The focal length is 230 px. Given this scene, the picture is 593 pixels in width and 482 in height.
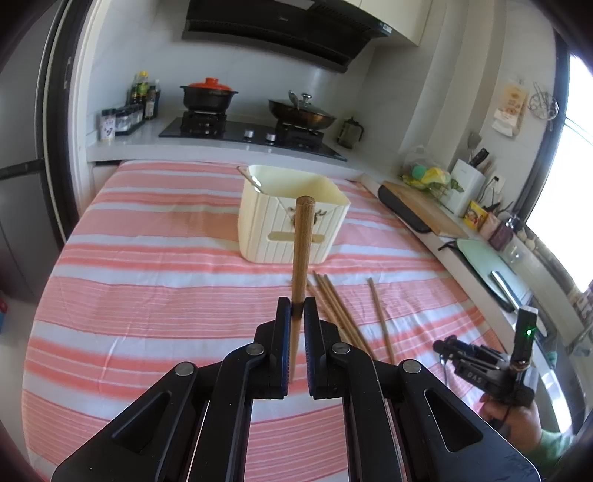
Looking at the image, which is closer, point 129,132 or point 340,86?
point 129,132

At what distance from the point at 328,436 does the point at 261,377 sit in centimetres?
21.1

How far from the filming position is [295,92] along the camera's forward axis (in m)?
1.083

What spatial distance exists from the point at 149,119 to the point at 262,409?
1187mm

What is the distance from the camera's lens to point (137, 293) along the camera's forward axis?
257 millimetres

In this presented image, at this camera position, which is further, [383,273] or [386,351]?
[383,273]

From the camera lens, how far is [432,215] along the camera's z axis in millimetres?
646

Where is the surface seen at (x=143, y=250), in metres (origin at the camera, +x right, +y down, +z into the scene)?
(-0.247, 0.008, 0.317)

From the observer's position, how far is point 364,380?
6.1 centimetres

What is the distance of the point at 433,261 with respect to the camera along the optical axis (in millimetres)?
567

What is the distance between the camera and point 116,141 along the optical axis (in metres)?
0.532

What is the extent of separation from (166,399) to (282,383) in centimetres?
3.9

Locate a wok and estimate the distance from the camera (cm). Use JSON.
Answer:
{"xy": [300, 112], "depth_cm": 81.3}

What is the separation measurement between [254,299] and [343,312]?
5.43 inches

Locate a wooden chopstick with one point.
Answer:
[302, 259]

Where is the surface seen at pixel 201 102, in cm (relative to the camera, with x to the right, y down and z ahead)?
(-36.7, -56.2, 71.5)

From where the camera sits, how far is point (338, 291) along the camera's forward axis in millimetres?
378

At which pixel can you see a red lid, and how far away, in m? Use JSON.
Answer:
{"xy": [211, 84], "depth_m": 0.709}

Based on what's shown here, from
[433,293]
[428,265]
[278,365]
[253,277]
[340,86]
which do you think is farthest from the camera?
[340,86]

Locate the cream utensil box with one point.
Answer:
(289, 219)

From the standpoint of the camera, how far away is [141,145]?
53.8cm
